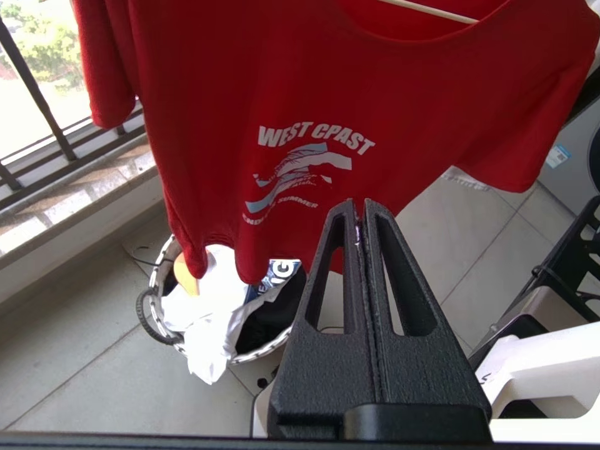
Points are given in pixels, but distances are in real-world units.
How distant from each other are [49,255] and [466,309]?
129.4 centimetres

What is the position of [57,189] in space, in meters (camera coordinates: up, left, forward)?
(0.088, 0.600, 1.040)

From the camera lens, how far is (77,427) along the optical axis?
1.08m

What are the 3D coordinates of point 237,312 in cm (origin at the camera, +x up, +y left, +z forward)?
(-19.4, 13.7, 91.1)

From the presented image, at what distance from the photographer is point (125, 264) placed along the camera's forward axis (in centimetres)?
127.3

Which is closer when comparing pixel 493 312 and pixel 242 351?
pixel 242 351

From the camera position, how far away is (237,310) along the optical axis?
91.0cm

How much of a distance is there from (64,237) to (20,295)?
0.763 feet

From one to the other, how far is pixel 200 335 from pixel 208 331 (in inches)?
0.70

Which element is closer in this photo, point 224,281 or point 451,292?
point 224,281

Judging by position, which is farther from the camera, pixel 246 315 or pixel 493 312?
pixel 493 312

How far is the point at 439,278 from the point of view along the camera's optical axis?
1.42m

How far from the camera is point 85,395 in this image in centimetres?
112.3

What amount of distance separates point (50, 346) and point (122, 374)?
8.36 inches

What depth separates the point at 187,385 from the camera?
1.17 m

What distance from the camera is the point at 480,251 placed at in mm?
1498

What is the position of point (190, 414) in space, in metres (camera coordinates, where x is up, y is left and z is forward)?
(-0.525, 0.303, 1.135)

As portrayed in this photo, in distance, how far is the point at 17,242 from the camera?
0.98m

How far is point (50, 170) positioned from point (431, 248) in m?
1.19

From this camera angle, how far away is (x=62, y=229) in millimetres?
1048

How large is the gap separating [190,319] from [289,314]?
0.22 meters
